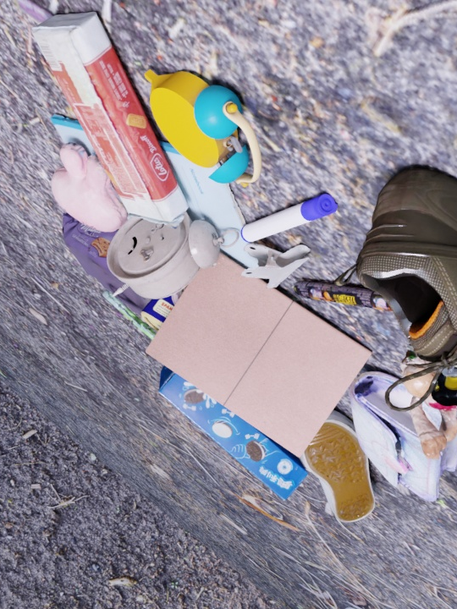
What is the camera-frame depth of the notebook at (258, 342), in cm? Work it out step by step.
Edge pixels: (180, 296), (337, 405)
True span across the line of sight: about 21.2 cm
Span in the image = sqrt((337 - 180)^2 + (405 - 296)^2) = 191 px
Focal length: about 780 px
Depth = focal length * true span / span in the image = 780 * 21.2 / 191 = 86.6 cm
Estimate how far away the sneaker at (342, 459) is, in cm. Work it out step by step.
Edge pixels: (323, 424), (361, 518)
True span across the line of sight: about 14.4 cm
Span in the image = sqrt((361 - 323)^2 + (518 - 424)^2) = 101 px
Depth = focal length * true span / span in the image = 780 * 14.4 / 101 = 111.2 cm
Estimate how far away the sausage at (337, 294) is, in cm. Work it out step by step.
Edge pixels: (294, 285), (385, 300)
True span across the line of sight: about 9.1 cm
Span in the image = sqrt((385 - 294)^2 + (300 - 285)^2) = 92 px
Depth = focal length * true span / span in the image = 780 * 9.1 / 92 = 77.2 cm
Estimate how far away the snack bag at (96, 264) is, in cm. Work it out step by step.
Edge pixels: (66, 213), (142, 310)
True span across the line of sight: about 16.5 cm
Span in the image = sqrt((142 - 66)^2 + (310 - 213)^2) = 123 px
Depth = focal length * true span / span in the image = 780 * 16.5 / 123 = 104.6 cm
